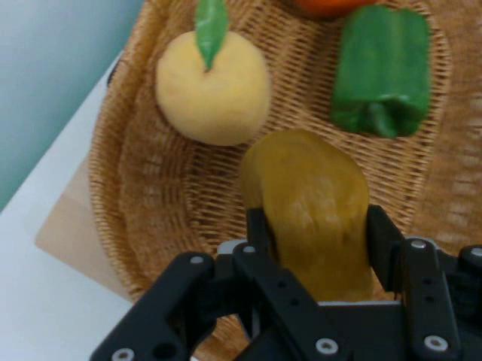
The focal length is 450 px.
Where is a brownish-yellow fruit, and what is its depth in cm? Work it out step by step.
Location: (313, 207)
Opposite edges: (246, 219), (366, 213)
Apparent size = √((366 - 246)² + (219 - 213)²) = 120 px
Actual size ≈ 4.9 cm
Distance from the camera = focal length · actual size / apparent size = 450 · 4.9 / 120 = 18.4 cm
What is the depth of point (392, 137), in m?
0.327
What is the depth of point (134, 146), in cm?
31.8
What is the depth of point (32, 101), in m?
0.379
